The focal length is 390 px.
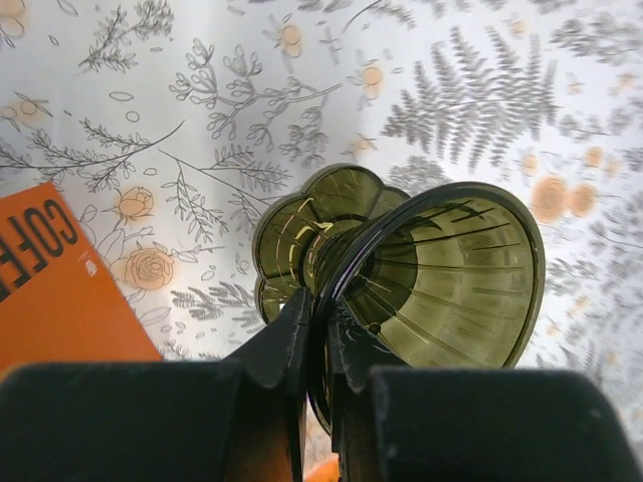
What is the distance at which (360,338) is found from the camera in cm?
9.3

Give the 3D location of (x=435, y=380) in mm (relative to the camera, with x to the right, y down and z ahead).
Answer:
(10, 13, 36)

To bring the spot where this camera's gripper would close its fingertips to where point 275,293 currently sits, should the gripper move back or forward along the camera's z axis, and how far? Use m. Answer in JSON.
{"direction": "forward", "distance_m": 0.028}

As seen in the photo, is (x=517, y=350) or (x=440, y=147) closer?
(x=517, y=350)

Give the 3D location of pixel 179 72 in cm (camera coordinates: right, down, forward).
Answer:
(-8.0, -9.5, 21.6)

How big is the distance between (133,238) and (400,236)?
152mm

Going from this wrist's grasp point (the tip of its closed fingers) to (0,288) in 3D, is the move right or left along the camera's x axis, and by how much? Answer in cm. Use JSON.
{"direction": "left", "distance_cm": 11.3}

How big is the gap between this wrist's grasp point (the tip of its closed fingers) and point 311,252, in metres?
0.03

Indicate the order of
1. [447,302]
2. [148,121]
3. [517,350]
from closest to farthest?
[517,350]
[447,302]
[148,121]

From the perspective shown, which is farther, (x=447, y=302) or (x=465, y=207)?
(x=447, y=302)

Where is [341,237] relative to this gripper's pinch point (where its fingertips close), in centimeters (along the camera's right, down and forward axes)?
(1.0, -2.2, 1.7)

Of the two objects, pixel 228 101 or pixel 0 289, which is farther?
pixel 228 101

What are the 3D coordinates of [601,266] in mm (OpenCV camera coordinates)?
(271, 21, 377)

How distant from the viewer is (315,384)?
114 millimetres

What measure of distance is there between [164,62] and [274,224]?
0.12 meters

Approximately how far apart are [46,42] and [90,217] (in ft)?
0.29

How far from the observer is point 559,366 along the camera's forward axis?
0.39 meters

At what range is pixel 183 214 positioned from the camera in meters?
0.23

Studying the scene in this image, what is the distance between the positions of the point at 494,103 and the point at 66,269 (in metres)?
0.30

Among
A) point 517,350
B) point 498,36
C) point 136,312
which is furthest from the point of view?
point 498,36

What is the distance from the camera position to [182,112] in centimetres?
22.1

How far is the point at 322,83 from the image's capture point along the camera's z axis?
0.802 ft

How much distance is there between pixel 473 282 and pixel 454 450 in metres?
0.16

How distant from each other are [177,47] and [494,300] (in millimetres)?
208

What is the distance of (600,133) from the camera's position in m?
0.34

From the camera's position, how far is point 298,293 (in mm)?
131

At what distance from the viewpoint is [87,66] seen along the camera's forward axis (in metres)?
0.20
